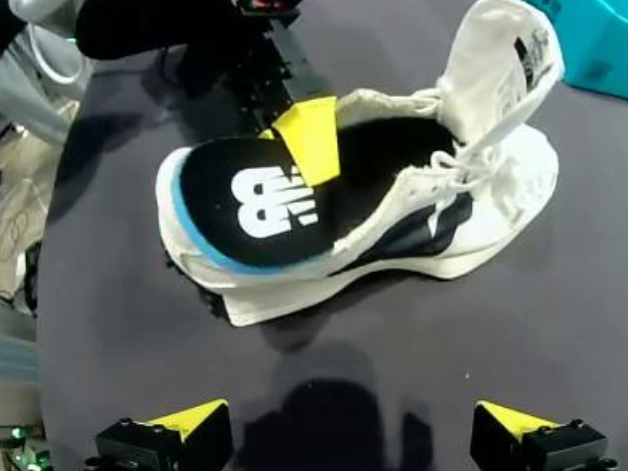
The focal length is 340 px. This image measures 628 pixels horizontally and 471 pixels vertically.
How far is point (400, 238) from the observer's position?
0.165 m

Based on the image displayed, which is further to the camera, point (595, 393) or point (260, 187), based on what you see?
point (595, 393)

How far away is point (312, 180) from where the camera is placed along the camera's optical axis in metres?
0.149

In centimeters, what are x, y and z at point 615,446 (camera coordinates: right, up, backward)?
(26.0, -17.4, -15.9)

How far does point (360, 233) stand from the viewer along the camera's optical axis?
0.145m

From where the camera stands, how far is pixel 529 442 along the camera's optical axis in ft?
0.200

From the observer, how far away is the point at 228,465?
18.8 cm

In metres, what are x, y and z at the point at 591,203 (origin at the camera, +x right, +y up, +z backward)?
(0.276, 0.045, -0.257)

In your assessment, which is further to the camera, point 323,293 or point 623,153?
point 623,153

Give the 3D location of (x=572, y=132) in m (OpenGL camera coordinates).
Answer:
(0.291, 0.134, -0.296)

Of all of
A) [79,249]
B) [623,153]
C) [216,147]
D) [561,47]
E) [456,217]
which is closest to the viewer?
[216,147]

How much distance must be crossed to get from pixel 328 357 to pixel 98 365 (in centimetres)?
18.8

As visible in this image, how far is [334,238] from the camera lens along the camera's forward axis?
0.484 feet

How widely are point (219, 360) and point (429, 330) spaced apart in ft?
0.491

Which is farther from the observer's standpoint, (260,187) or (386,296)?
(386,296)

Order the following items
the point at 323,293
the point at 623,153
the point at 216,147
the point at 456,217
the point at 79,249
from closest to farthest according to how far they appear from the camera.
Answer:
the point at 216,147 < the point at 456,217 < the point at 323,293 < the point at 79,249 < the point at 623,153

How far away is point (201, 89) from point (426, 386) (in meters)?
0.355

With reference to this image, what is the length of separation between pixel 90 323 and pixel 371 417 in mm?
237

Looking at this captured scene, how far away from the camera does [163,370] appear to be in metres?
0.217

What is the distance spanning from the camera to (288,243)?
0.134 metres

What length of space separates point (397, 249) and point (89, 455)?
0.942 feet

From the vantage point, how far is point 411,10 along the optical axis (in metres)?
0.393

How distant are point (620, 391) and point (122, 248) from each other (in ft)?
1.502
